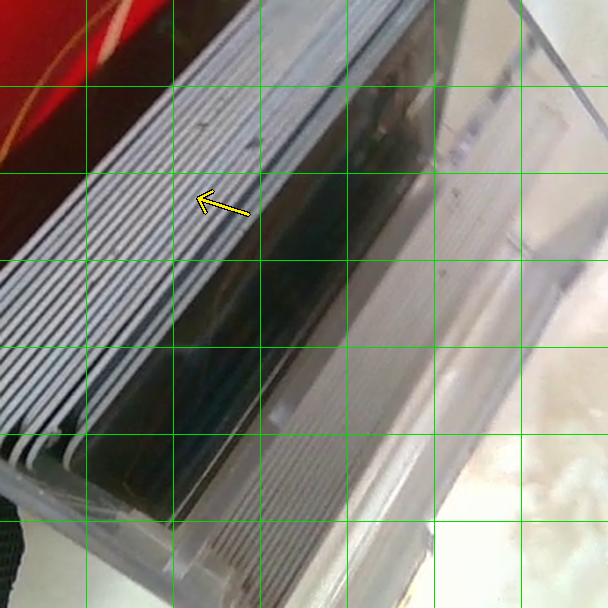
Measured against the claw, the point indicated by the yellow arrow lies left.
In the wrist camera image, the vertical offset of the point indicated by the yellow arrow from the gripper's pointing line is 1.8 in up.
